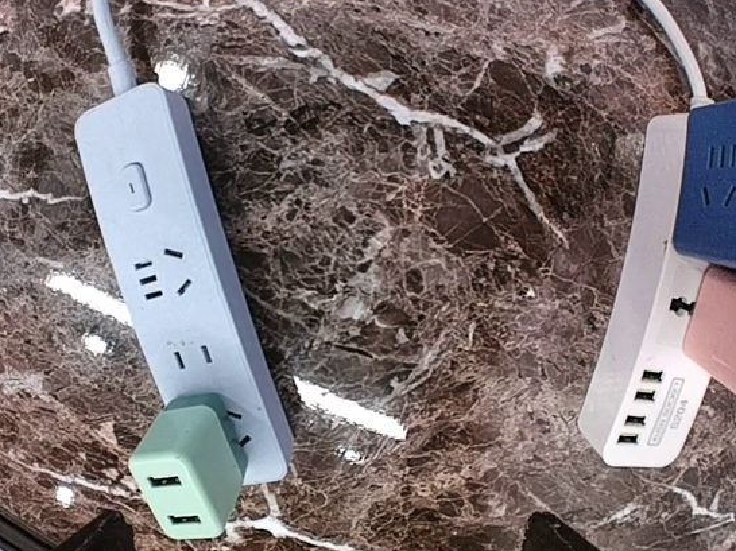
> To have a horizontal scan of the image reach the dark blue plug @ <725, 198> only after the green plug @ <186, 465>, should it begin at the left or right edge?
left
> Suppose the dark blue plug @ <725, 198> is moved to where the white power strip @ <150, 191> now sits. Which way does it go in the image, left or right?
left
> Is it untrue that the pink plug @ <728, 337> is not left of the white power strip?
no
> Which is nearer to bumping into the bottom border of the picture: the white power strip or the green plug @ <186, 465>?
the green plug
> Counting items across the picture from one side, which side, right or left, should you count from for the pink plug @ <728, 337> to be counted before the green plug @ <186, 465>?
right
